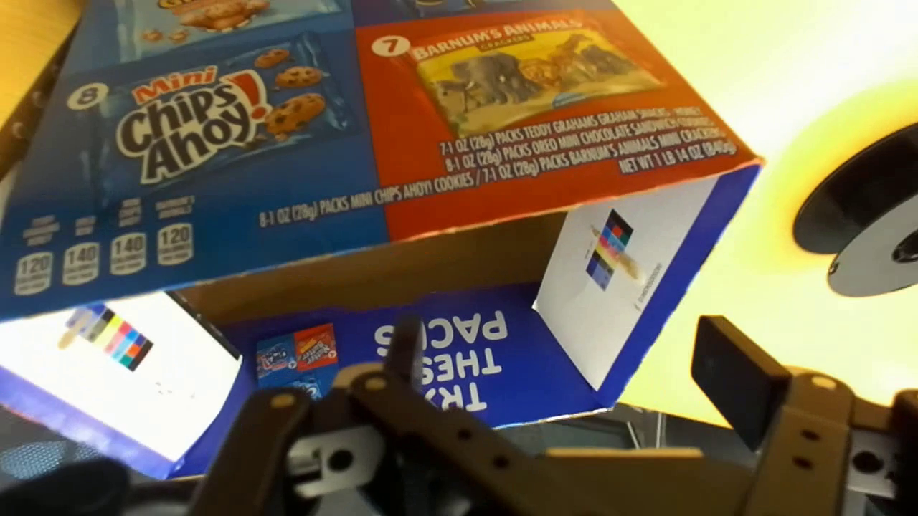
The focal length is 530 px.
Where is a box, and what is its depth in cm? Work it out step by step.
Location: (287, 144)
Opposite edges: (22, 165), (648, 41)
Size in the image = sqrt((648 - 22)^2 + (165 - 41)^2) = 638 px
True size: about 23.4 cm
Distance from the camera = focal length * true size / size in the image = 530 * 23.4 / 638 = 19.4 cm
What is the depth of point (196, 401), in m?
0.269
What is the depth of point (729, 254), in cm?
64.6
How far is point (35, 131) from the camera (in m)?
0.198
